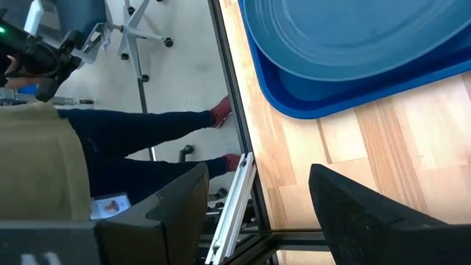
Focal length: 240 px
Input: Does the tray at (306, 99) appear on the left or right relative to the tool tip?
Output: right
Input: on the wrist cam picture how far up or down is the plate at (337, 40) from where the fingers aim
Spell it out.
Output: up by six centimetres
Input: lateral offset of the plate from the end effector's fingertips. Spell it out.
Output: right by ten centimetres
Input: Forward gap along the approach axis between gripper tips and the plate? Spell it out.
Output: nineteen centimetres
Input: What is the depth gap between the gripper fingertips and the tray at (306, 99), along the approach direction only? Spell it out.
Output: twenty centimetres
